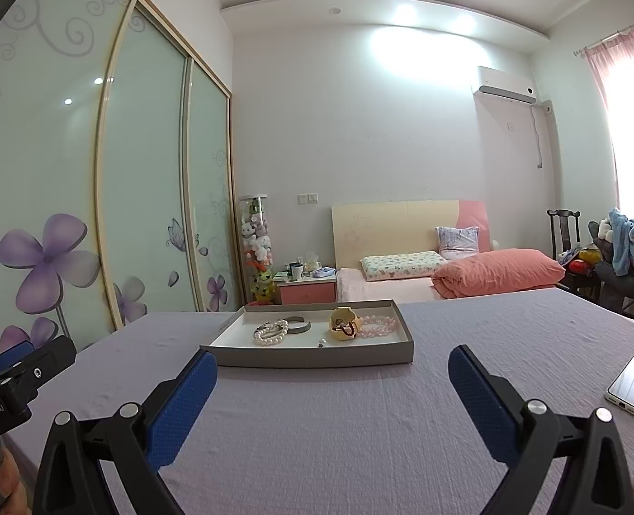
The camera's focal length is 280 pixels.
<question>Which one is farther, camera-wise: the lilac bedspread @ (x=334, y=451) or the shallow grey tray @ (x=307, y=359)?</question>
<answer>The shallow grey tray.</answer>
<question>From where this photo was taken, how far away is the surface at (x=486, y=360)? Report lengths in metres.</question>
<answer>0.332 meters.</answer>
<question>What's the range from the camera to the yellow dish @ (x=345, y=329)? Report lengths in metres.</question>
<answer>0.456 meters.</answer>
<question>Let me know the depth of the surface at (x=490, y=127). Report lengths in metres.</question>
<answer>2.274 meters.</answer>
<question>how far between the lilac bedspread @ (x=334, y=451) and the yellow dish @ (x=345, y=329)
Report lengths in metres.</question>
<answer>0.248 meters.</answer>
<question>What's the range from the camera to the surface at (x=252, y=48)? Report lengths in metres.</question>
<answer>2.300 meters.</answer>
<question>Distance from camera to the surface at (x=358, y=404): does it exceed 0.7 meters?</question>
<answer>No.</answer>
